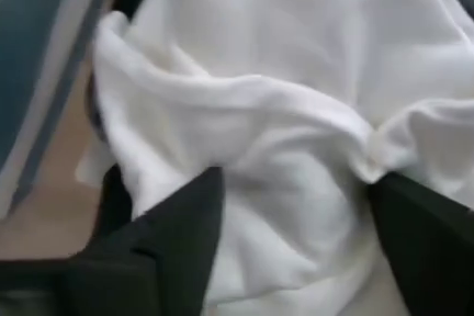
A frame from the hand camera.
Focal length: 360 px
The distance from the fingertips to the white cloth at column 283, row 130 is 2.0 cm.
